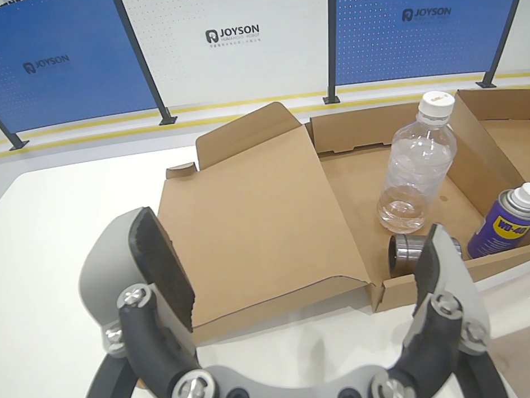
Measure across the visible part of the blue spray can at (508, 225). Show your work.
True span: about 4.2 cm
Edges: (490, 209), (522, 237)
Span in pixels = sqrt((522 - 490)^2 + (237 - 209)^2) = 43 px
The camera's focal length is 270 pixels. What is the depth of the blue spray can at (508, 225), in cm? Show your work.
Depth = focal length * true span / span in pixels = 270 * 4.2 / 43 = 26.4 cm
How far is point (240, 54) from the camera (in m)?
2.04
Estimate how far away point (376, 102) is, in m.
2.21
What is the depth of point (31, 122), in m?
2.23
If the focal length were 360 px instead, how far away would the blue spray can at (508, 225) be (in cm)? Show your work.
Depth = focal length * true span / span in pixels = 360 * 4.2 / 43 = 35.2 cm
